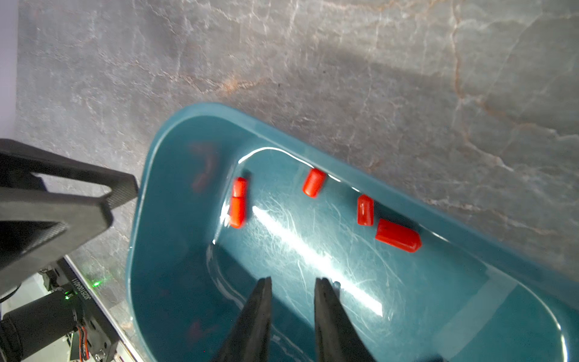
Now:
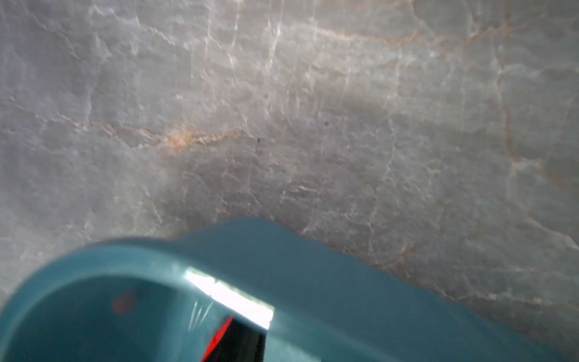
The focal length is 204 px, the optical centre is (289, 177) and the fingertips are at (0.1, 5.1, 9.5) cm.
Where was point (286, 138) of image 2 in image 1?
[297, 83]
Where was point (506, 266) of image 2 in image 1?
[446, 179]
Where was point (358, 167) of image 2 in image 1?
[343, 103]
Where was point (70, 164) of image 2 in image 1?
[166, 103]
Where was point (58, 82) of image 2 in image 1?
[162, 49]
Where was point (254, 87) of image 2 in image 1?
[279, 47]
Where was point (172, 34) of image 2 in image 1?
[229, 12]
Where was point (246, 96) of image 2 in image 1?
[273, 54]
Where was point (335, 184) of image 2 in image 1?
[327, 115]
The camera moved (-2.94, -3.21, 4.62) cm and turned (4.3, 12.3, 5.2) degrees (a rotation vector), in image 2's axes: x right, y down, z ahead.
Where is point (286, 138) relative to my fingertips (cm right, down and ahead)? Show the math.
Match in image 1: (297, 83)
Lens distortion: small
With the camera's turn undone = (297, 83) rotated by (-4.3, -12.3, -5.2) degrees = (245, 101)
Shift in x = 245 - 286 = -41 px
Pixels from centre = 245 - 289 = -44 px
Depth = (focal length * move right - pixels from centre * move ahead) / shift = (204 * (-2.94) - (-44) * 4.62) / (-41) = (-599.76 - (-203.28)) / (-41) = -396.48 / (-41) = 9.7 cm
Right of the camera ≈ -0.2 cm
Down from the camera ≈ -1.7 cm
From the fingertips = (right, down, depth) - fingertips = (-0.2, -1.7, 9.7) - (0.1, 5.1, 9.5) = (-0.3, -6.8, 0.2) cm
Would the fingertips close on that exact spot? no
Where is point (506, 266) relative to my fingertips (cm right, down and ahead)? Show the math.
Match in image 1: (446, 179)
Lens distortion: small
With the camera's turn undone = (446, 179) rotated by (-4.3, -12.3, -5.2) degrees = (386, 183)
Shift in x = 386 - 506 = -120 px
Pixels from centre = 386 - 289 = 97 px
Depth = (focal length * move right - pixels from centre * move ahead) / shift = (204 * (-2.94) - 97 * 4.62) / (-120) = (-599.76 - 448.14) / (-120) = -1047.9 / (-120) = 8.7 cm
Right of the camera ≈ 9.2 cm
Down from the camera ≈ 3.6 cm
From the fingertips = (right, down, depth) - fingertips = (9.2, 3.6, 8.7) - (0.1, 5.1, 9.5) = (9.1, -1.5, -0.8) cm
Would the fingertips close on that exact spot? no
